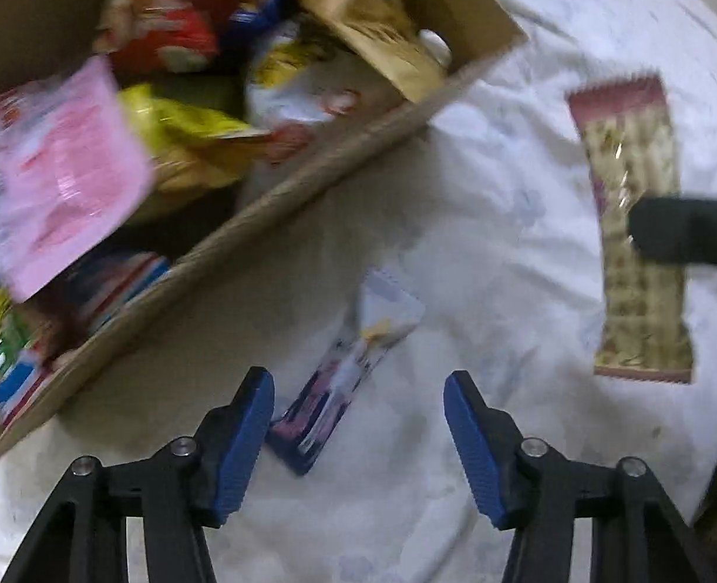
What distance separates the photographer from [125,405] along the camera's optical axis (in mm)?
143

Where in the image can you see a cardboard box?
(296, 189)

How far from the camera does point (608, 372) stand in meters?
0.097

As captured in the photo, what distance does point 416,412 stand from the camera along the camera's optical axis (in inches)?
5.71

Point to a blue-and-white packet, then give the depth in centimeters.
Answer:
[349, 371], 15.0 centimeters

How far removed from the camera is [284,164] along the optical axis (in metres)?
0.134

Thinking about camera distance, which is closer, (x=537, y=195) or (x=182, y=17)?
(x=182, y=17)

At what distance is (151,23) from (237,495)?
6.03 inches

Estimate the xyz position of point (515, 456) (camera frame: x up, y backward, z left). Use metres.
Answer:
(-0.038, -0.071, -0.036)

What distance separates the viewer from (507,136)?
17.9 centimetres

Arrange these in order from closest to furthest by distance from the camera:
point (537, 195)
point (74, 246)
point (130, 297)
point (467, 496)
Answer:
point (74, 246), point (130, 297), point (467, 496), point (537, 195)

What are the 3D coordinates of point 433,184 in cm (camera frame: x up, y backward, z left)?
(5.3, -17.4, -3.8)

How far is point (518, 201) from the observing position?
0.170m

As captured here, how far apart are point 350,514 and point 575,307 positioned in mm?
140

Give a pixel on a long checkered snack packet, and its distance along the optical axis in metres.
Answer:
[645, 318], 0.084 metres

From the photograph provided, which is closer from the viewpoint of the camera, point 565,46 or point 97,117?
point 97,117

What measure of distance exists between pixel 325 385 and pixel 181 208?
9.1 centimetres

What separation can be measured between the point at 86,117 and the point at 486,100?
0.672 ft

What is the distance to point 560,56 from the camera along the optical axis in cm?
17.9

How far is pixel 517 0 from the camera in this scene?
7.28 inches
